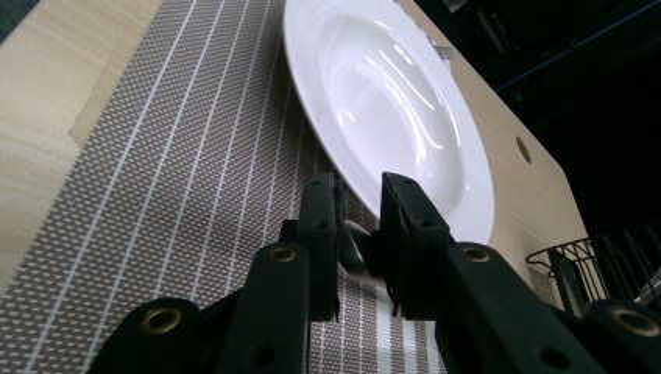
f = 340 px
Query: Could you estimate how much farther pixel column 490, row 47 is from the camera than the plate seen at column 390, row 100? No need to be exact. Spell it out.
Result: One thousand four hundred sixty-one millimetres
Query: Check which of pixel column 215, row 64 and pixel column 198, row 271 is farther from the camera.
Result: Pixel column 215, row 64
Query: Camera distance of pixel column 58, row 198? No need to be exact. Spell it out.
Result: One hundred seven millimetres
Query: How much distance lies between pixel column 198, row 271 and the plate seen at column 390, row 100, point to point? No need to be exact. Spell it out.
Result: Two hundred one millimetres
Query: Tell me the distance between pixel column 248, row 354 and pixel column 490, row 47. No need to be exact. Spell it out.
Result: Two thousand twenty-one millimetres
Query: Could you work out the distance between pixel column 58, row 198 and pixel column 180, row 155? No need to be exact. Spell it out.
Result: Forty-five millimetres
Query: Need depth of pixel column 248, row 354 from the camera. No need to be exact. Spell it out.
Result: Forty-nine millimetres
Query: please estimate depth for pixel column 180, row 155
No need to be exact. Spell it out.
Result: One hundred forty-one millimetres
